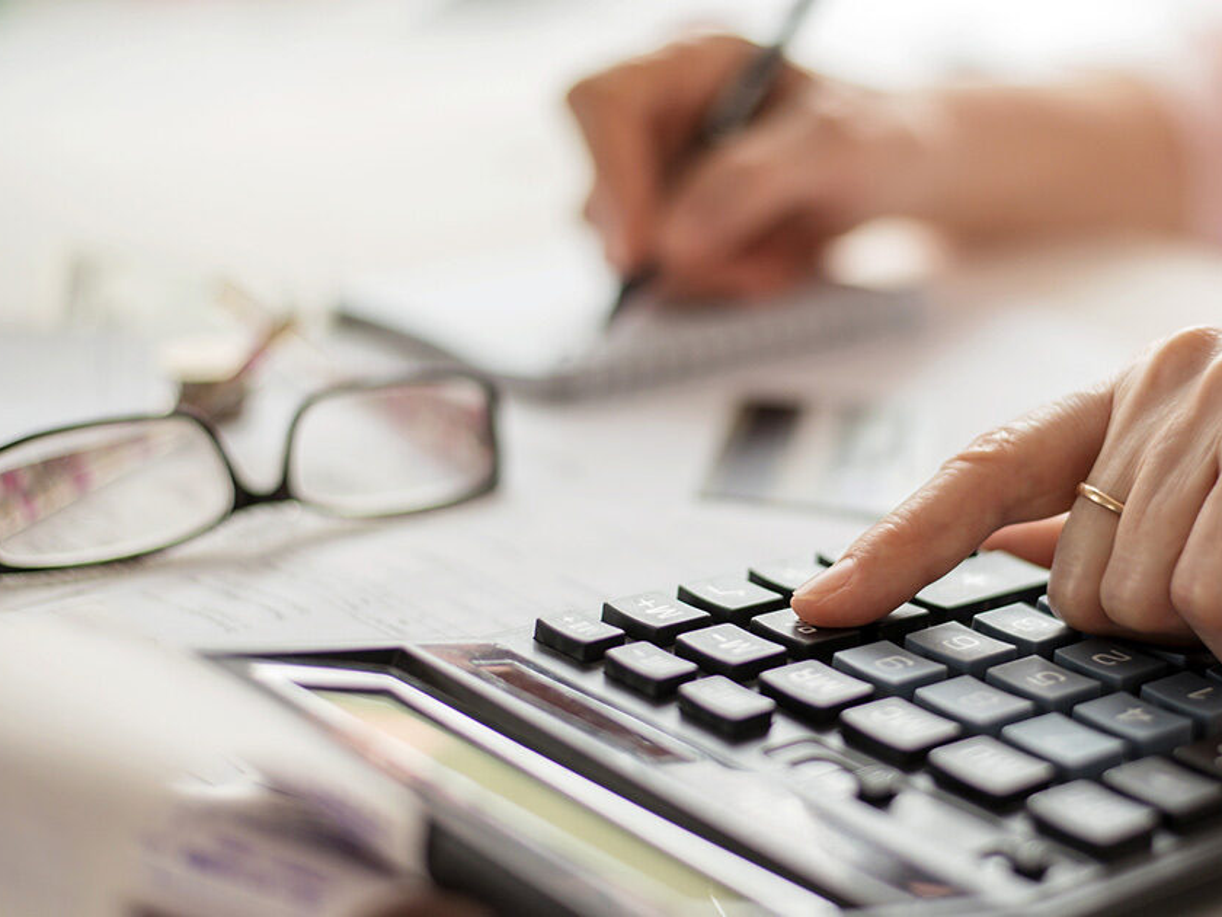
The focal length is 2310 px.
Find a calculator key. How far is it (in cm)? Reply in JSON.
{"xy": [984, 585], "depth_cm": 43.8}
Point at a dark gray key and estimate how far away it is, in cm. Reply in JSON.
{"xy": [1093, 818], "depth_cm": 35.5}
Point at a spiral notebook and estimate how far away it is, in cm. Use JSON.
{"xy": [570, 323], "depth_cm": 64.2}
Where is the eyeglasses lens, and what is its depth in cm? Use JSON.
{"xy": [104, 492], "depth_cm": 49.5}
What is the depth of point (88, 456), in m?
0.486
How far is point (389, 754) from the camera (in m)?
0.375
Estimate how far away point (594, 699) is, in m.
0.391
